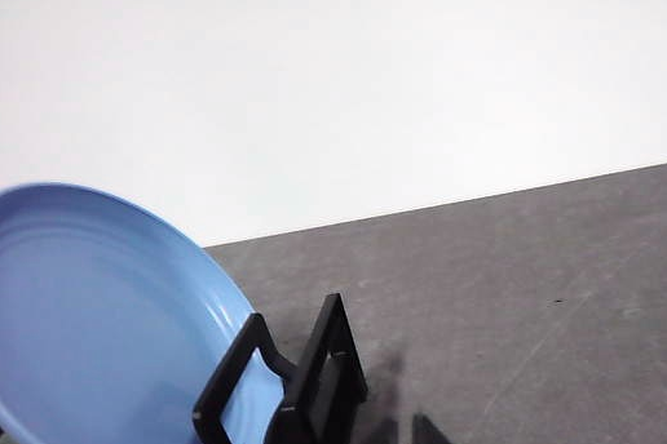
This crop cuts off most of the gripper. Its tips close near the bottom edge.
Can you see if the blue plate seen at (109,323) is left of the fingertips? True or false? true
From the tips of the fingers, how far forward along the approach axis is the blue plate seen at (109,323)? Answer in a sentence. Along the gripper's pointing direction, the blue plate seen at (109,323) lies ahead of the fingertips by 206 mm.
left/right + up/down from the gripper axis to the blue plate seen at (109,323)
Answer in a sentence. The sideways and vertical offset from the gripper's axis to the blue plate seen at (109,323) is 170 mm left and 65 mm down.
